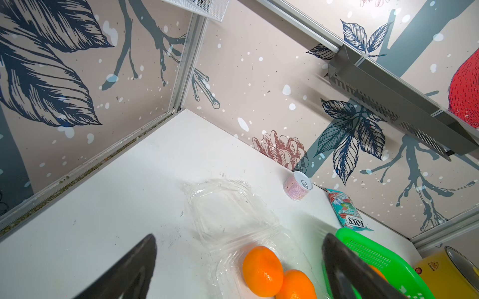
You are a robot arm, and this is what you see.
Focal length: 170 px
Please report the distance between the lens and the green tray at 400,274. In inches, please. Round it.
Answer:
around 17 inches
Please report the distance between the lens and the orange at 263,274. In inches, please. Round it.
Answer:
around 11 inches
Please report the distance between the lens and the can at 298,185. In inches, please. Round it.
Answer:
around 21 inches
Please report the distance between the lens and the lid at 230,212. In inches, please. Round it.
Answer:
around 16 inches
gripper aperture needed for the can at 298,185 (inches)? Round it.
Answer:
around 4 inches
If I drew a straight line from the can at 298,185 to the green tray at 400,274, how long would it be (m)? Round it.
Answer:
around 0.32 metres
